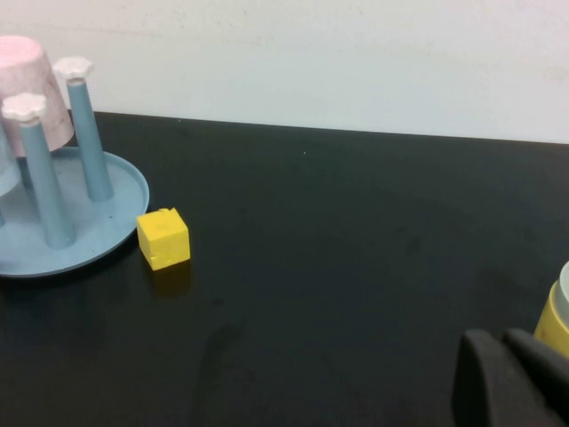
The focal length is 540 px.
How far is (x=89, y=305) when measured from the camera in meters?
0.413

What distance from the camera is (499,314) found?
0.438 m

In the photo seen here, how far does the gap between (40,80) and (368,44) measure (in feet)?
1.147

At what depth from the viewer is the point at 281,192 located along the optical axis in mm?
537

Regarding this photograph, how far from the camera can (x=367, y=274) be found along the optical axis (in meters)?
0.460

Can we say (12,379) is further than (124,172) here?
No

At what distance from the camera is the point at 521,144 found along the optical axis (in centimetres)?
63.6

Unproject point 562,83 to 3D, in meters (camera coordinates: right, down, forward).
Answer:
(0.327, -0.157, 0.623)

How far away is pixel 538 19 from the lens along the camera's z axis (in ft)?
1.896

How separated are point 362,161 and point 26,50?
1.116 ft

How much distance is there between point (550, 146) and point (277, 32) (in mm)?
346

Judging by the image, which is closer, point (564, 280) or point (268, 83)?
point (564, 280)

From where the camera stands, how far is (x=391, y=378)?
1.266 ft

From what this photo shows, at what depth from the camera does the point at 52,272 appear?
0.425 m

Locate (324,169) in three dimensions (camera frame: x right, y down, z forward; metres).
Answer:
(0.050, -0.053, 0.571)

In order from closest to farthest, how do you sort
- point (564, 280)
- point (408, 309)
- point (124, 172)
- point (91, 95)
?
point (564, 280) < point (408, 309) < point (124, 172) < point (91, 95)

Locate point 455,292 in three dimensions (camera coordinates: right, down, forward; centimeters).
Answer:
(14.9, 6.1, 45.2)

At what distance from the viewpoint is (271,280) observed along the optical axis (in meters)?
0.446

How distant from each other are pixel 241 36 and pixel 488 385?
0.562 meters

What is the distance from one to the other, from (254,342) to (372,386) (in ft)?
0.296

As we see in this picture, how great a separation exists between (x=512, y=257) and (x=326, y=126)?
0.277 meters

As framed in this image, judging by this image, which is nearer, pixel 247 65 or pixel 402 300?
pixel 402 300

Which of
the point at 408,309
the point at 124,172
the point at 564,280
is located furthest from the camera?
the point at 124,172
